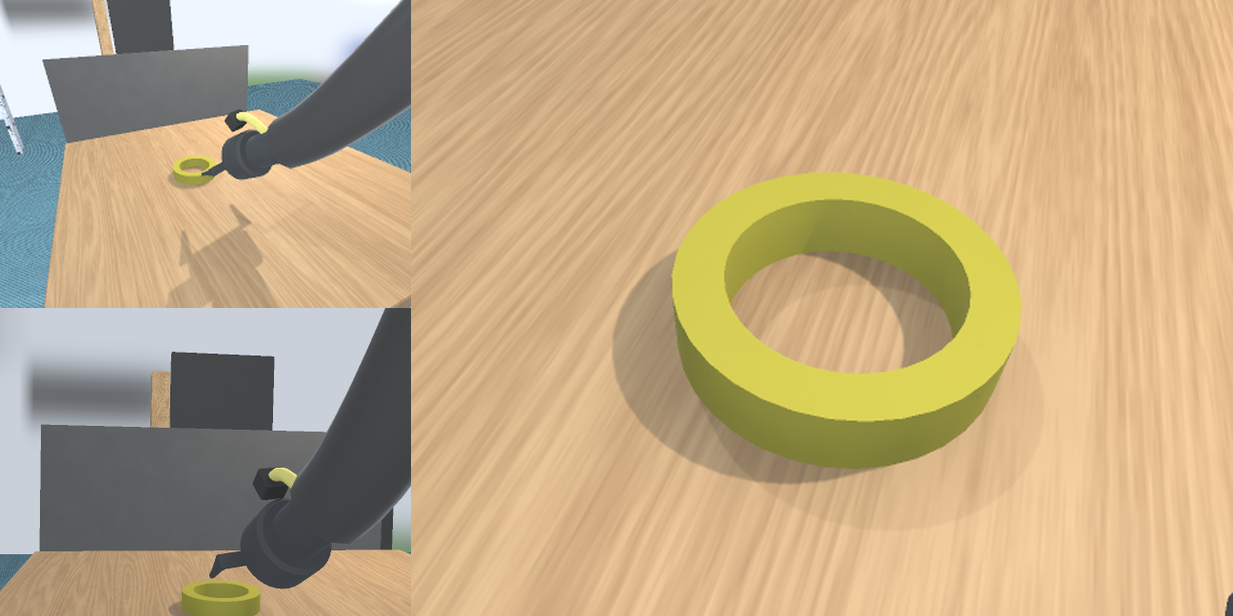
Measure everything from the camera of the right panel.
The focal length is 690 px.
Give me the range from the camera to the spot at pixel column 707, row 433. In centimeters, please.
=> about 19.9cm
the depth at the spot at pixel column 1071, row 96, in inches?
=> about 13.9in
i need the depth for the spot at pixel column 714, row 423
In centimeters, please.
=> about 20.2cm
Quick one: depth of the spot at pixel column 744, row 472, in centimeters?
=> about 19.2cm
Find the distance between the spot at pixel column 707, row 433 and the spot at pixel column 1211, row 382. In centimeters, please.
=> about 16.4cm
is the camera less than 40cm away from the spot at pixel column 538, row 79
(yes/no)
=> yes
